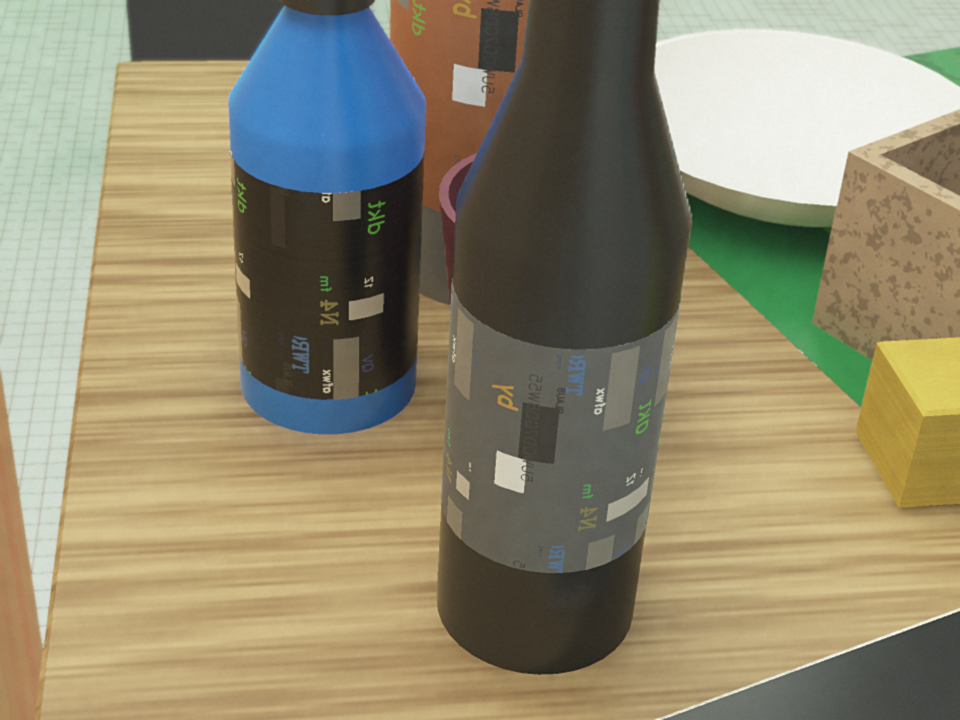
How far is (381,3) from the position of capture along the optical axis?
307.5cm

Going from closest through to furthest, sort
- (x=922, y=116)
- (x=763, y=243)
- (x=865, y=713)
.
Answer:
(x=865, y=713) → (x=763, y=243) → (x=922, y=116)

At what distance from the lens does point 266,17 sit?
2.345m

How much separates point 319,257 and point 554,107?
152mm

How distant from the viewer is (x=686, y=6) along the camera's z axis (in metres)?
3.142

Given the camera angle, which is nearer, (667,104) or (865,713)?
(865,713)

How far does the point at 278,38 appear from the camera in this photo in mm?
484

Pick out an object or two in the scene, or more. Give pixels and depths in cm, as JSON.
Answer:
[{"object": "bowl", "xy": [785, 115], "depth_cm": 75.1}]

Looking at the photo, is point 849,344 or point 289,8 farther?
point 849,344

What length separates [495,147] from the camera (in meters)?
0.385

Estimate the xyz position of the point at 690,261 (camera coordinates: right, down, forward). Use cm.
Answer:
(8.6, -4.0, 65.0)

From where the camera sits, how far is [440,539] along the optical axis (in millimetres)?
464

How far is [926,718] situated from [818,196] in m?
0.304

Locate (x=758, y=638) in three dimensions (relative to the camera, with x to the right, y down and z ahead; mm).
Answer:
(83, 83, 476)

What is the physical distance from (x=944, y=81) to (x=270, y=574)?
41.3 cm

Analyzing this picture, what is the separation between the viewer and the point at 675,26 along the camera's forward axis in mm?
3059

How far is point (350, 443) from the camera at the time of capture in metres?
0.542

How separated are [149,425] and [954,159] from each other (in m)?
0.318
